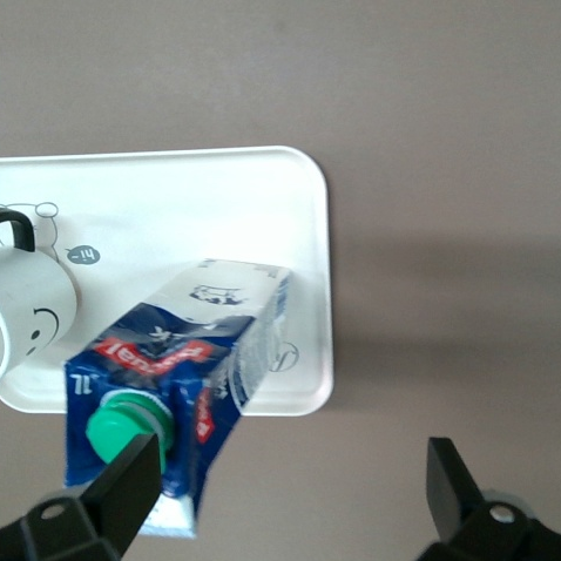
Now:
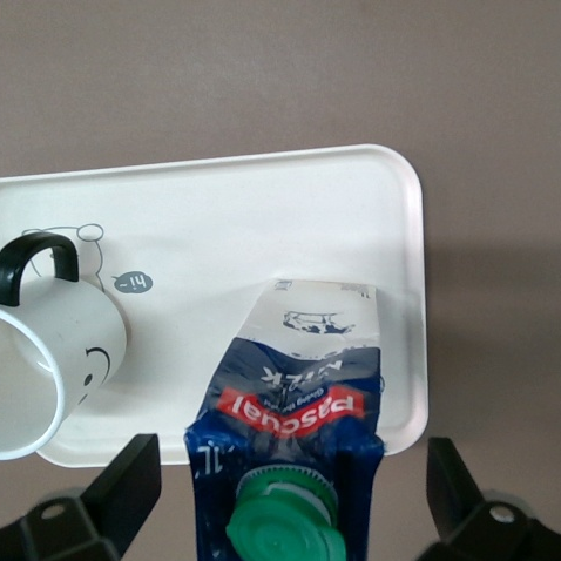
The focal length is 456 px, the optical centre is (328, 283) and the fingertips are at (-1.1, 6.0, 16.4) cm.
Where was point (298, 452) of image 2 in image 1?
[148, 383]
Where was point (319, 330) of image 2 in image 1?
[219, 301]
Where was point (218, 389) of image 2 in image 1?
[103, 337]
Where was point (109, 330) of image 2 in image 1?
[58, 294]
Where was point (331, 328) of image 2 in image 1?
[230, 300]
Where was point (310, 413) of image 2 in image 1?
[169, 359]
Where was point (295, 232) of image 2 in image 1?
[221, 219]
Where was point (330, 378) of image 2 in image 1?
[196, 335]
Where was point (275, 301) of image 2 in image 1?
[192, 276]
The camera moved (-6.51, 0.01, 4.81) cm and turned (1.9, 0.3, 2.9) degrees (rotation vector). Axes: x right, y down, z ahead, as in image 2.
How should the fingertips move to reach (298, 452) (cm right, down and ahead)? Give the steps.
In image 1: (148, 383)
Lens distortion: small
Without the rotation = (148, 383) rotated by (-1.9, -0.3, -2.9) degrees = (149, 408)
Disparity in x = 149 - 298 = -149 px
Pixels from centre = 149 - 328 = -179 px
Depth = (focal length · move right - pixels from centre · move ahead) / disparity = (456 · (-6.51) - (-179) · 4.81) / (-149) = (-2968.56 - (-860.99)) / (-149) = -2107.57 / (-149) = 14.1 cm
Right of the camera = (x - centre x) · depth / focal length = (298 - 328) · 14.1 / 456 = -0.9 cm
Down from the camera = (y - centre y) · depth / focal length = (452 - 283) · 14.1 / 456 = 5.2 cm
Offset = (right, down, depth) - fingertips = (-0.9, 5.2, 14.1) - (-1.1, 6.0, 16.4) = (0.2, -0.8, -2.3) cm
Would the fingertips close on that exact spot? yes
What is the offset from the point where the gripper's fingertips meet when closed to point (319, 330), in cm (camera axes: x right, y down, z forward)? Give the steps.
In image 1: (219, 301)
Lens distortion: small
Without the rotation = (219, 301) rotated by (-1.9, -0.3, -2.9) degrees = (218, 322)
Disparity in x = 218 - 319 = -101 px
Pixels from centre = 218 - 328 = -110 px
Depth = (focal length · move right - pixels from centre · move ahead) / disparity = (456 · (-6.51) - (-110) · 4.81) / (-101) = (-2968.56 - (-529.1)) / (-101) = -2439.46 / (-101) = 24.2 cm
Right of the camera = (x - centre x) · depth / focal length = (319 - 328) · 24.2 / 456 = -0.5 cm
Down from the camera = (y - centre y) · depth / focal length = (330 - 283) · 24.2 / 456 = 2.5 cm
Offset = (right, down, depth) - fingertips = (-0.5, 2.5, 24.2) - (-1.1, 6.0, 16.4) = (0.6, -3.5, 7.8) cm
Would the fingertips close on that exact spot? no
